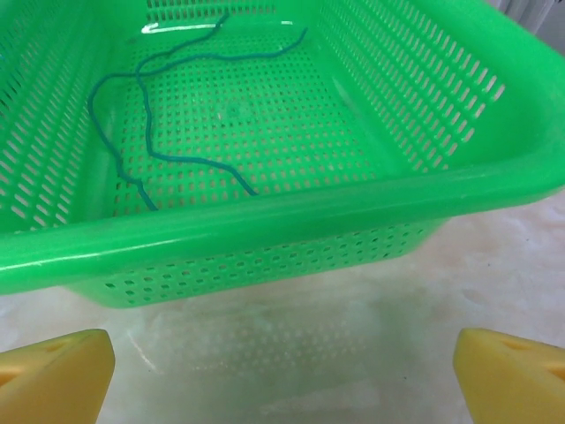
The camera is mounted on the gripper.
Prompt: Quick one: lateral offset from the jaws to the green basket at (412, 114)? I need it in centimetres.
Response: 8.3 cm to the right

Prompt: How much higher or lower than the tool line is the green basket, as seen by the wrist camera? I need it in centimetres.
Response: 3.5 cm up

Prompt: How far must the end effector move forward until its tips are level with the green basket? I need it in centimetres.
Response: 15.7 cm

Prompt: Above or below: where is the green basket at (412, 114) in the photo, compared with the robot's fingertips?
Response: above

